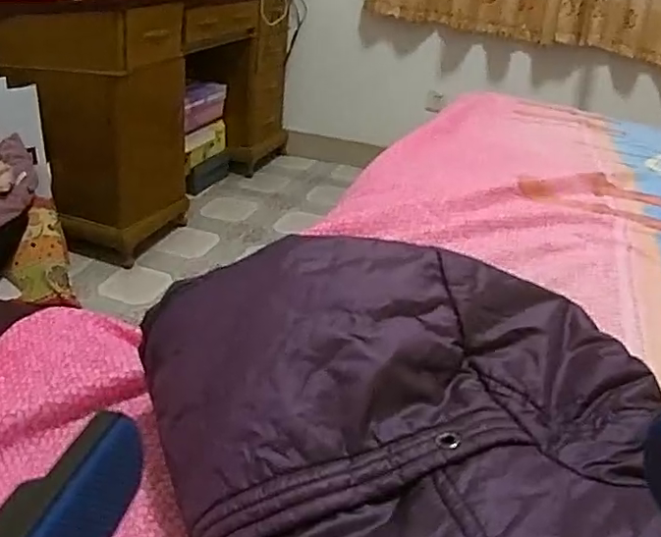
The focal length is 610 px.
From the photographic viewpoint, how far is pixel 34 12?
1.317m

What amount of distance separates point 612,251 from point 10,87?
5.027 ft

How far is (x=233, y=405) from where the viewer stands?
0.257 meters

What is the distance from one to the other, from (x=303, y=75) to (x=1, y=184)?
1.295 m

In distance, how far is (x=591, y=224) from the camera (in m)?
0.666

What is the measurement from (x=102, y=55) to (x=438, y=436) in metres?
1.369

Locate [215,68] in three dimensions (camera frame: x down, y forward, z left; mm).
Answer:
(-672, 1945, 399)

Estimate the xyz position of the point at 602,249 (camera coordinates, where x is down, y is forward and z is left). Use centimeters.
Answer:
(-1.8, 60.2, -29.1)

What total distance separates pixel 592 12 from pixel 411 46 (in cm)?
66.2

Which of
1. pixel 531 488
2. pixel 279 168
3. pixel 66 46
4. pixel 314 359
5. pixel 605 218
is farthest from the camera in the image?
pixel 279 168

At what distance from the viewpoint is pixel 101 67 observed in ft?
4.383

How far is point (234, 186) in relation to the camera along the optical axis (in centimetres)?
205.3

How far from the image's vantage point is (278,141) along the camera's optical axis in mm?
2279

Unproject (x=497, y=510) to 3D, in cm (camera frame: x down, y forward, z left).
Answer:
(8.9, 20.2, -5.9)

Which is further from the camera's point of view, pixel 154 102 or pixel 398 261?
pixel 154 102

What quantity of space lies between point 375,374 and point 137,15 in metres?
1.341

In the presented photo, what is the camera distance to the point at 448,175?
755mm

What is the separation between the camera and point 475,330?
10.69 inches

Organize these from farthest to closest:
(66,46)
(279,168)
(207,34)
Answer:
(279,168) > (207,34) > (66,46)

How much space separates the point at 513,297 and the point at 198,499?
0.573ft

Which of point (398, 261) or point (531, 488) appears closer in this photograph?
point (531, 488)

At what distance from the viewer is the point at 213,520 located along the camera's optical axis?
0.234m

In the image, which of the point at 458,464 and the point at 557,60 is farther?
the point at 557,60
